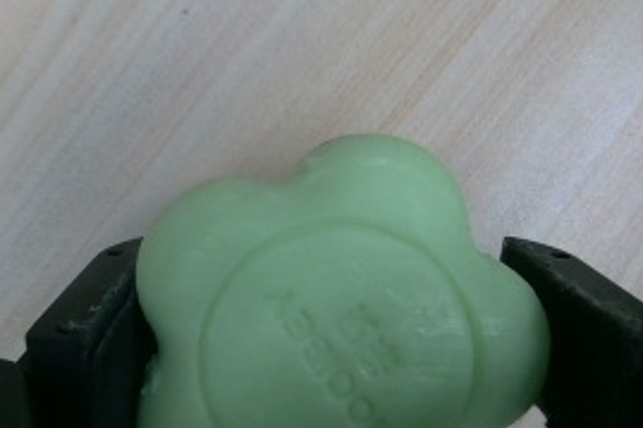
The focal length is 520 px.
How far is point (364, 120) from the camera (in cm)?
11.9
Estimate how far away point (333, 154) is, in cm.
7.7
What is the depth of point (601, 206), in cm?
12.0
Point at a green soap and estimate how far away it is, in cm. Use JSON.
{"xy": [352, 335], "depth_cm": 6.9}
